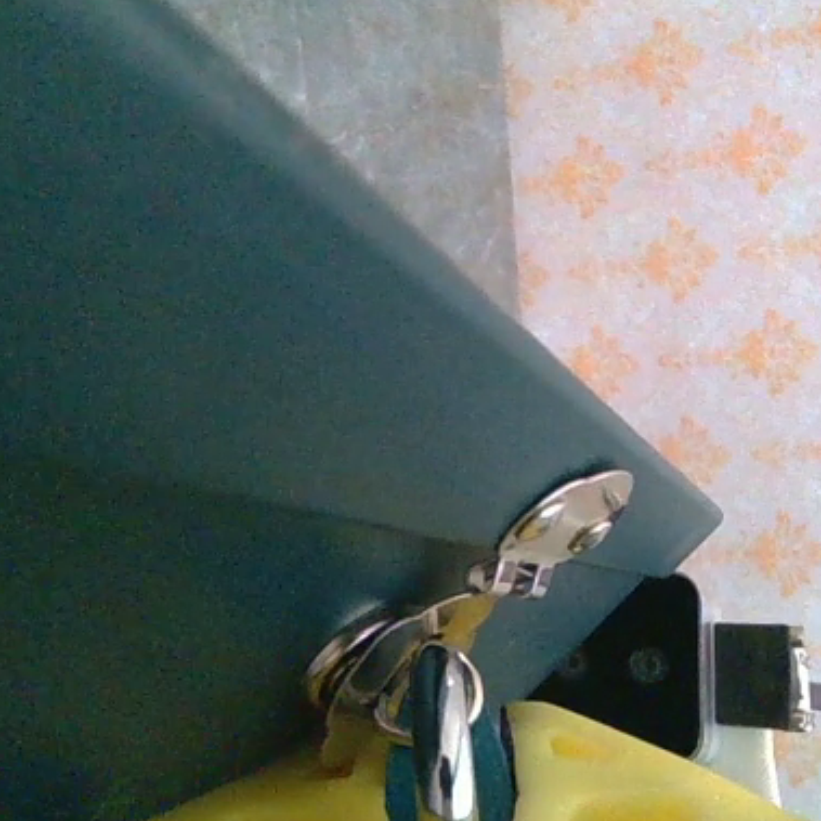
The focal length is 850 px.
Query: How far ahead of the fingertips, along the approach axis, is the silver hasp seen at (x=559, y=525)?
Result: 0.013 metres along the approach axis.
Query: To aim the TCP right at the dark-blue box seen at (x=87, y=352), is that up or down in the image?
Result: Go up to aim at the dark-blue box seen at (x=87, y=352).
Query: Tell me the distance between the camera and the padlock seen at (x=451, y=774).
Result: Roughly 0.070 metres.
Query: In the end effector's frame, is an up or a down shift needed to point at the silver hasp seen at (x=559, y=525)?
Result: To aim directly at the silver hasp seen at (x=559, y=525), the end effector must shift, in its own frame, up.
